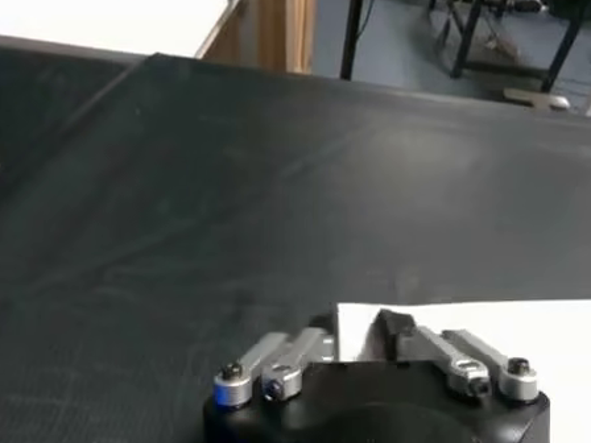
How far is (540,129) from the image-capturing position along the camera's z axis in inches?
14.61

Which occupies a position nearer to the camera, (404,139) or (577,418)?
(577,418)

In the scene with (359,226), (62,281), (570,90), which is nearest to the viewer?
(62,281)

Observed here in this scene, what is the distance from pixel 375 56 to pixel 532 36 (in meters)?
1.266

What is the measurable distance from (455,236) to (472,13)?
2073mm

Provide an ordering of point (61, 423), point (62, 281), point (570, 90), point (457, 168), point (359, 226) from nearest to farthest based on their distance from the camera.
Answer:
point (61, 423) < point (62, 281) < point (359, 226) < point (457, 168) < point (570, 90)

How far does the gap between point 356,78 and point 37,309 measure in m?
2.112

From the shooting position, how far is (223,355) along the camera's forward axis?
21.6 cm

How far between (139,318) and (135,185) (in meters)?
0.105

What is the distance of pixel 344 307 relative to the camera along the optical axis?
0.246m

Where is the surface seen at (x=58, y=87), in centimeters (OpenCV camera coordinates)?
(-19.5, -11.1, 38.1)

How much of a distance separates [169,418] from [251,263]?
0.301ft

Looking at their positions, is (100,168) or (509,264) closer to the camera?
(509,264)

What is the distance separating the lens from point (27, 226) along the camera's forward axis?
27.0 centimetres

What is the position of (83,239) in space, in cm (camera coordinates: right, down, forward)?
(-12.1, 1.0, 26.5)

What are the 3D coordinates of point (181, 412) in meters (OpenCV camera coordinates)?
(-0.049, 0.084, 0.197)

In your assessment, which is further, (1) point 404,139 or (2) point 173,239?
(1) point 404,139

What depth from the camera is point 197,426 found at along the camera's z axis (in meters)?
0.193

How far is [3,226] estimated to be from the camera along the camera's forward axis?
0.270m

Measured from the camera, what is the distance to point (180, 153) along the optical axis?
1.066 feet

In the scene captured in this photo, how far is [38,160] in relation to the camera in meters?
0.314

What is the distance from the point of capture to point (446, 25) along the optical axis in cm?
236.8

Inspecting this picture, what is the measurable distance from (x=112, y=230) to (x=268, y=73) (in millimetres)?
220
